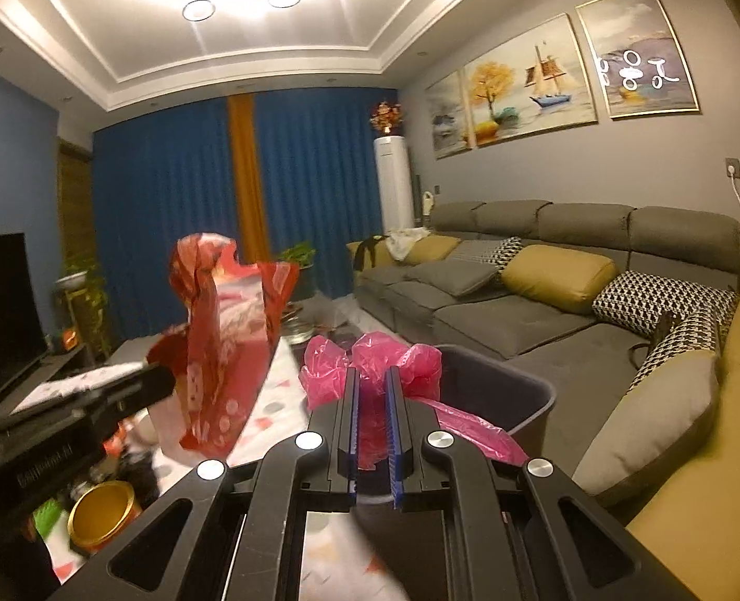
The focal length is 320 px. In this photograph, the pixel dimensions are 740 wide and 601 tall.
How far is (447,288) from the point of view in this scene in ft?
5.96

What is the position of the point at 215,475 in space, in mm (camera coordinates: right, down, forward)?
(-37, 42, 62)

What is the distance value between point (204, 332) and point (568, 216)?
75.36 inches

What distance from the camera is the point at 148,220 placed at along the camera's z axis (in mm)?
2715

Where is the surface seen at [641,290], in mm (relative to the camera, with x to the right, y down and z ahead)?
(1078, -42, 940)

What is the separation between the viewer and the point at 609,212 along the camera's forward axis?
1.28 m

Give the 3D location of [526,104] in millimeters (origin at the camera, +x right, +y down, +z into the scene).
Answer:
(1088, -1373, 1752)

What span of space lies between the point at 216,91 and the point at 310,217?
5.857 ft

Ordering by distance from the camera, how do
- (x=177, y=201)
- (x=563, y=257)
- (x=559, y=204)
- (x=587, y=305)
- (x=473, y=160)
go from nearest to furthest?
(x=587, y=305), (x=563, y=257), (x=559, y=204), (x=473, y=160), (x=177, y=201)

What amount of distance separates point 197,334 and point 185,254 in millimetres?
48

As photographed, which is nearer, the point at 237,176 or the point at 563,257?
the point at 563,257

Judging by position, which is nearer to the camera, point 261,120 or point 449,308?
point 449,308

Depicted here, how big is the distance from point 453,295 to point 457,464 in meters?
1.74

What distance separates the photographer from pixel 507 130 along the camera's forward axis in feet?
6.60

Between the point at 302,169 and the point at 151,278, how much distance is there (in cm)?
199.4

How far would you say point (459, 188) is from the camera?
278.9 cm

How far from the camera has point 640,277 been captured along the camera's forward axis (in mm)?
1003

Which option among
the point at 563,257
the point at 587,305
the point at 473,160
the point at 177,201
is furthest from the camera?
the point at 177,201

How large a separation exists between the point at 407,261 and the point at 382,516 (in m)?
2.53

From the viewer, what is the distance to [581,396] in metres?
0.71

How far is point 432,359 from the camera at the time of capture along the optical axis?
0.424 ft

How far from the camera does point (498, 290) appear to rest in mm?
1789

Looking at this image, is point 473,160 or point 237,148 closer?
point 473,160
